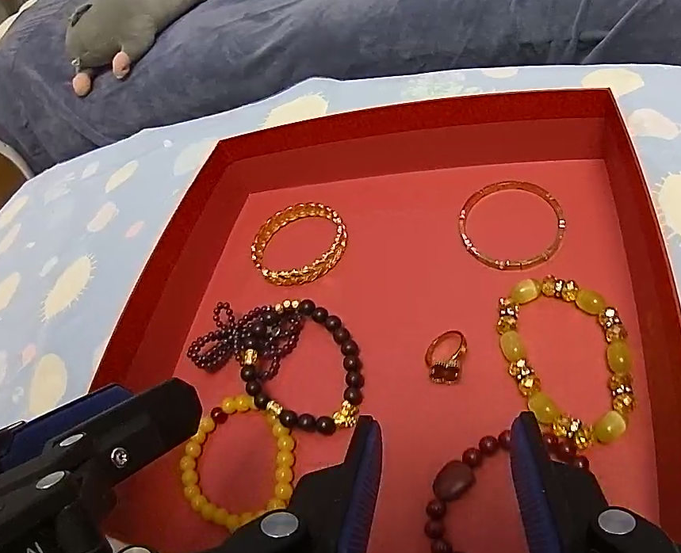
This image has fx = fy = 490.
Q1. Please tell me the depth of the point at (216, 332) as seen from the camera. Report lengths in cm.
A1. about 24.6 centimetres

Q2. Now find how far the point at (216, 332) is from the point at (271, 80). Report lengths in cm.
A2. about 69.6 centimetres

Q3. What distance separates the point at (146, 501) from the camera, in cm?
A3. about 21.0 centimetres

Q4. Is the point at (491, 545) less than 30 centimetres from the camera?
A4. yep

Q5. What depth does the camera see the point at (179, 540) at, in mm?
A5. about 193 millimetres

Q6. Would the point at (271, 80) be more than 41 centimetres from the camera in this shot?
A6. yep

